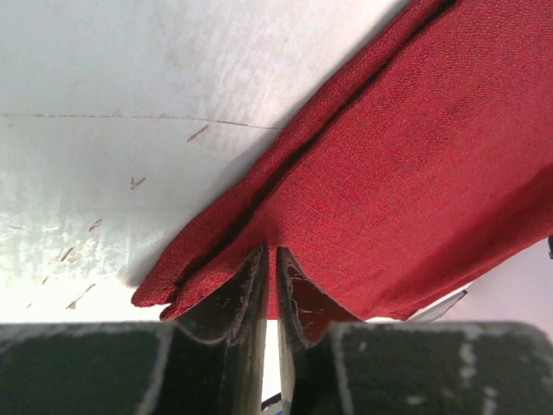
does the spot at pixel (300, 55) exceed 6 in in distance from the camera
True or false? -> False.
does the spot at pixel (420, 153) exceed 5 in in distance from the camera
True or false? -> True.
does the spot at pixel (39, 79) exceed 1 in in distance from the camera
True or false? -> True.
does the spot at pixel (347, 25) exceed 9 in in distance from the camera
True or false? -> False.
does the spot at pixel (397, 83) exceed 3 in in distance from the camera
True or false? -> True.
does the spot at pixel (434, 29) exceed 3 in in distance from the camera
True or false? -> True.
